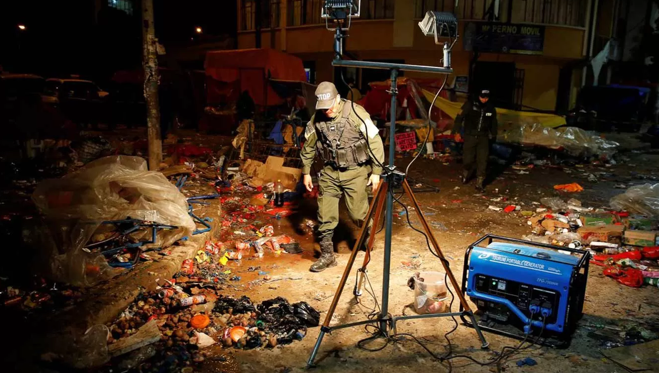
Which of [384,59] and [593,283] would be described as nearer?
[593,283]

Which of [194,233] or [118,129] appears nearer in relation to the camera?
[194,233]

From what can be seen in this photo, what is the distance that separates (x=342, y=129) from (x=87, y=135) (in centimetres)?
1167

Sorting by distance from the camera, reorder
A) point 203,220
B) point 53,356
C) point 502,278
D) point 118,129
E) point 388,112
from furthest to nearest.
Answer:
1. point 118,129
2. point 388,112
3. point 203,220
4. point 502,278
5. point 53,356

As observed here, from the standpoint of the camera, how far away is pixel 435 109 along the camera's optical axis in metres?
13.3

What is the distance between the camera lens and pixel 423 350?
333 cm

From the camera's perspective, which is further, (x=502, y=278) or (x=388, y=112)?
(x=388, y=112)

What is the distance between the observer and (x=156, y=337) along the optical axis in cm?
333

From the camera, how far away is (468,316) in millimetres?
3406

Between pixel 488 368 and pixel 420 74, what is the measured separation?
680 inches

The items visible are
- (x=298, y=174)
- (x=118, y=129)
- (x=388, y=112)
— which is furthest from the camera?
(x=118, y=129)

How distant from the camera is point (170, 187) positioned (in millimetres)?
5159

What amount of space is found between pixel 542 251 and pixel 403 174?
1472mm

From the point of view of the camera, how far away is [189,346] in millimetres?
3342

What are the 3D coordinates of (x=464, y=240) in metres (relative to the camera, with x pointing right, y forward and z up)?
(1.79, 6.00, -0.72)

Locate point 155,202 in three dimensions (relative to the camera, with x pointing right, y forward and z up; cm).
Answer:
(-188, 496, -17)

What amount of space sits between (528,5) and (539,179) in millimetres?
11770

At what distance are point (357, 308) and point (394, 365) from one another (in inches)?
35.0

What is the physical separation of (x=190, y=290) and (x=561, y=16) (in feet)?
64.5

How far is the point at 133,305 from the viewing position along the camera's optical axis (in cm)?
385

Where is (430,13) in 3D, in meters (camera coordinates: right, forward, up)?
(0.75, 3.36, 1.29)

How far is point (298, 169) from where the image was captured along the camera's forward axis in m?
8.09

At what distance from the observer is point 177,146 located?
11.8 metres
